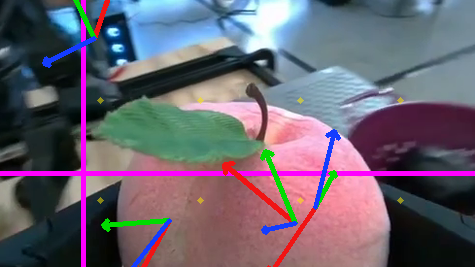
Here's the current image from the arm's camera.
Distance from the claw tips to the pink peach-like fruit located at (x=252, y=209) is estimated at 0.042m.
